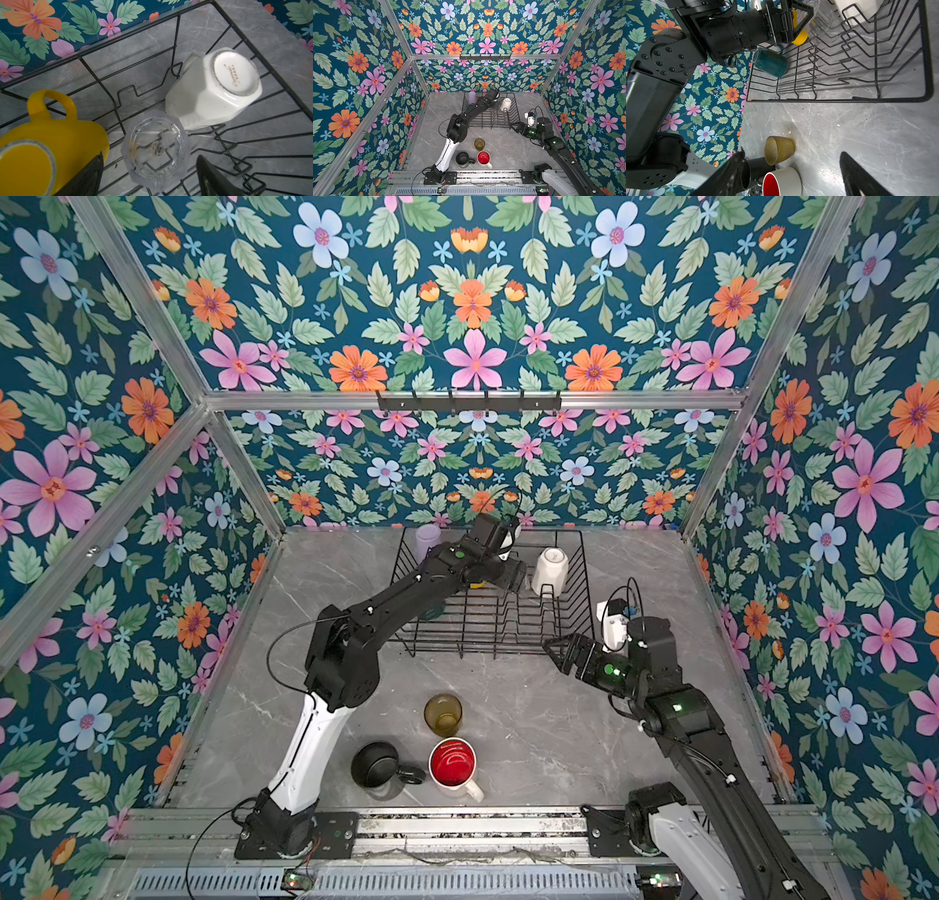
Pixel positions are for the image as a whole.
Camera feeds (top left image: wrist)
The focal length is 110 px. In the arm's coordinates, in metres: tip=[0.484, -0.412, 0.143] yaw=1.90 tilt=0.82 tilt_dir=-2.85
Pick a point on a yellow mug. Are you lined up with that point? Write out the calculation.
Yellow mug: pixel (50, 135)
Where the gripper would land if lowered vertically: (149, 160)
Error right in the picture: about -0.083 m
Error up in the picture: about 0.020 m
Picture right, in the arm's axes = (cos(yaw), sin(yaw)) = (cos(1.90), sin(1.90)) = (-0.323, 0.946)
Picture up, in the arm's axes = (-sin(yaw), cos(yaw)) = (-0.946, -0.323)
Move = error right * picture right + error up * picture up = -0.083 * (-0.323, 0.946) + 0.020 * (-0.946, -0.323) = (0.008, -0.085) m
Target = tip + move = (0.484, -0.412) + (0.008, -0.085) = (0.492, -0.497) m
Length of the move = sqrt(0.008^2 + (-0.085)^2) = 0.085 m
Lined up (within 0.02 m)? 0.085 >= 0.02, so no
